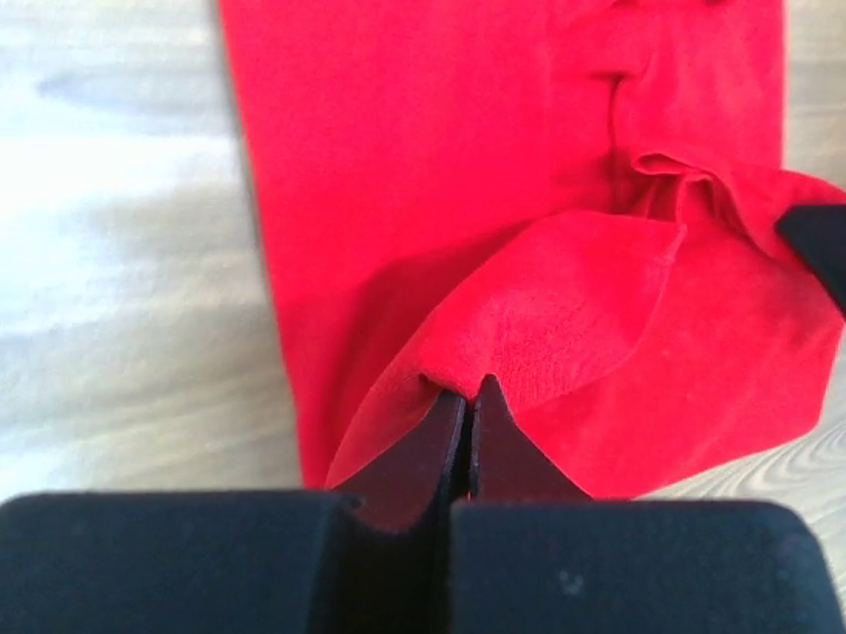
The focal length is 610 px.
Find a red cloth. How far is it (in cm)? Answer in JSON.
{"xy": [514, 133], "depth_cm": 22.7}
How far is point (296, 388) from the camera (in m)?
0.204
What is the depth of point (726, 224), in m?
0.267
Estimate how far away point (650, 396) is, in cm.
26.7
